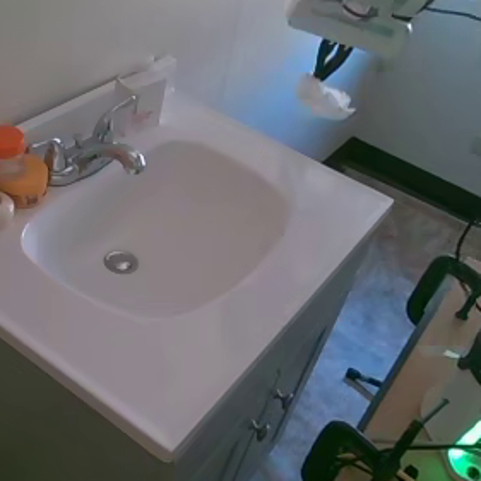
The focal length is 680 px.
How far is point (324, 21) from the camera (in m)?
1.089
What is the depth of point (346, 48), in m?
1.129
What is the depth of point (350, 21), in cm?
108.2
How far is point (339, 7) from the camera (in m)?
1.065
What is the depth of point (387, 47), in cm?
110.3
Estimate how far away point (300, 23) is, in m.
1.100
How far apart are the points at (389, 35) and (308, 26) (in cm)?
12.7
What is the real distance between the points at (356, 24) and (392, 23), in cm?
5.5
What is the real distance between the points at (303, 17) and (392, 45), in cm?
15.2
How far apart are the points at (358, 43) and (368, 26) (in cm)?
3.3
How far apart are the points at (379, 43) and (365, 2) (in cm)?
19.7
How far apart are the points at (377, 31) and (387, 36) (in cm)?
1.9
